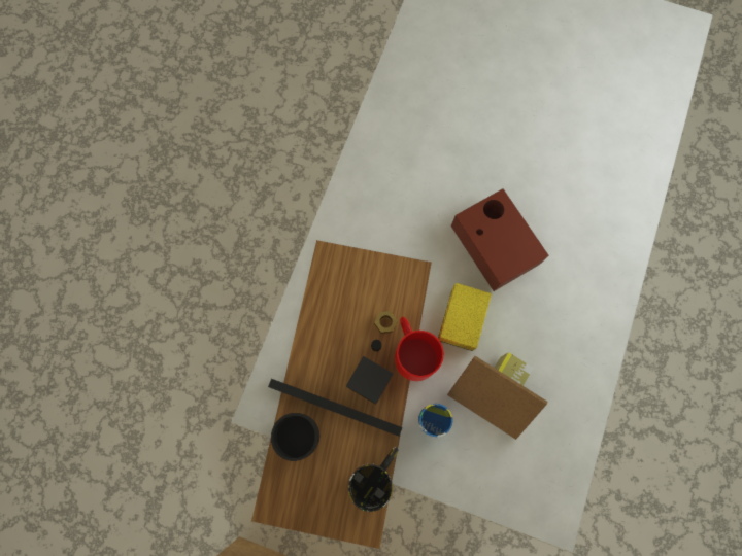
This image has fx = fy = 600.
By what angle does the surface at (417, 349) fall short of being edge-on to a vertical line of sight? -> 90 deg
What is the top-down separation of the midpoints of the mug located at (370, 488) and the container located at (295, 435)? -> 15.8 cm
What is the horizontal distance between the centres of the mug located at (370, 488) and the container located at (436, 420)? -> 16.2 cm
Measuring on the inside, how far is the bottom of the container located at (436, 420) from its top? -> 4.8 cm
